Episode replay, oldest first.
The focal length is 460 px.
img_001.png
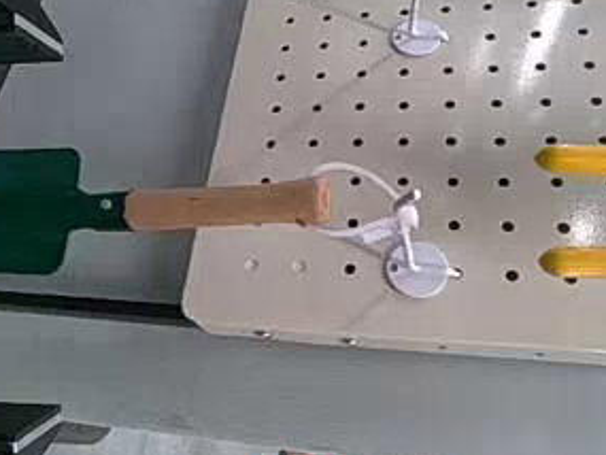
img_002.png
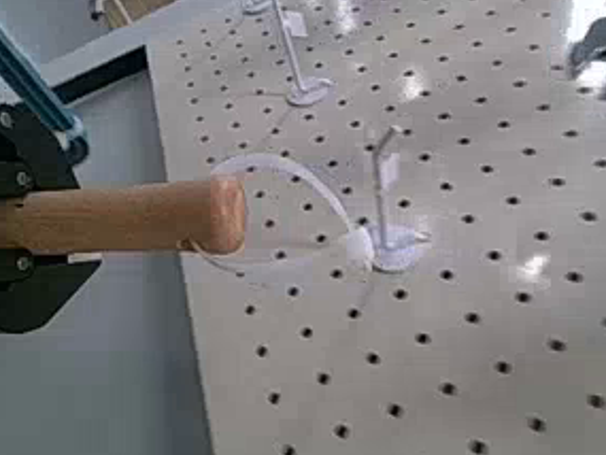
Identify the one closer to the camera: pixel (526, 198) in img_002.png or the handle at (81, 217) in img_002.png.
handle at (81, 217) in img_002.png
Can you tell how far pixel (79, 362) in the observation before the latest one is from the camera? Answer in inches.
12.0
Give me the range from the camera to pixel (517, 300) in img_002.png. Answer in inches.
9.8
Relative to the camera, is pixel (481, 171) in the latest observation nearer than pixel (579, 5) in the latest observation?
yes
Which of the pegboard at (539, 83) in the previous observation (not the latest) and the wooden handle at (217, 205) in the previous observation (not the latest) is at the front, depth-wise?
wooden handle
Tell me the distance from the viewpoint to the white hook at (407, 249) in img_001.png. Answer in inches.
9.1
